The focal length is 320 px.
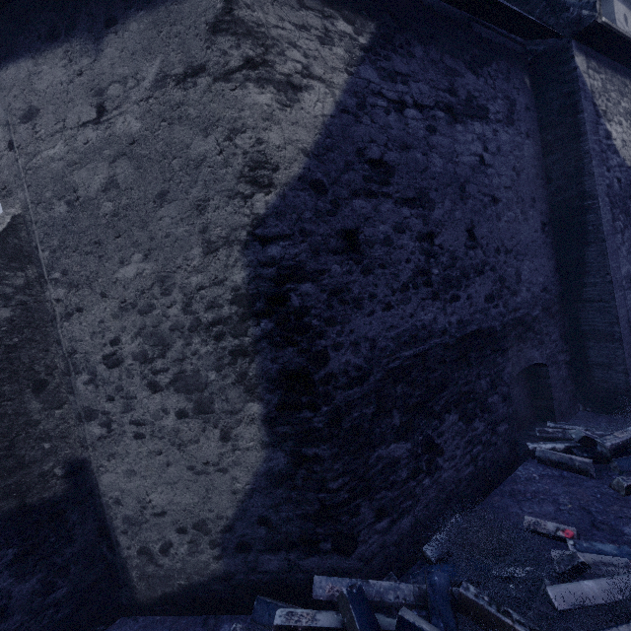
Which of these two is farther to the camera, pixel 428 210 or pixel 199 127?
pixel 428 210

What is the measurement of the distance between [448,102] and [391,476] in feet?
17.2

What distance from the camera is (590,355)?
6.20 metres

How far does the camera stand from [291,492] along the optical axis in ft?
11.1

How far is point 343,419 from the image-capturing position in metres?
3.39

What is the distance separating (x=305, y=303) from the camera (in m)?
3.25

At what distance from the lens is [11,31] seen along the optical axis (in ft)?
11.6

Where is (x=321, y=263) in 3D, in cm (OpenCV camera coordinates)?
(7, -56, 339)

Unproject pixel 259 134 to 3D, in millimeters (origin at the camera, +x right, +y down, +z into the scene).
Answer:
(-552, -1793, 3127)

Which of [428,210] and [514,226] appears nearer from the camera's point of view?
[428,210]

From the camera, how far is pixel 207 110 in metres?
3.20

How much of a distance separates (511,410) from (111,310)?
19.4 feet

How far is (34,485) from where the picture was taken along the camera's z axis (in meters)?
3.49

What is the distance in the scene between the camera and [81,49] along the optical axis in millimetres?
3400

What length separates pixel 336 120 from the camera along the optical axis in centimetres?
362

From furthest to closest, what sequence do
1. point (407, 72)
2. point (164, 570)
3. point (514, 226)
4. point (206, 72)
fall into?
1. point (514, 226)
2. point (407, 72)
3. point (164, 570)
4. point (206, 72)

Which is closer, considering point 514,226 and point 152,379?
point 152,379

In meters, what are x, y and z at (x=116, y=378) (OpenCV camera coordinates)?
(-2.30, 0.72, 3.65)

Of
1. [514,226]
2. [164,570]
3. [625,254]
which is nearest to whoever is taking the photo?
[164,570]

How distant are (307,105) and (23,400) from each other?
178 inches

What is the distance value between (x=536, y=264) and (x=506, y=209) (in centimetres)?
131

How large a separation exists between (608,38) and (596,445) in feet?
23.3

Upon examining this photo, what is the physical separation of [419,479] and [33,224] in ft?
18.2
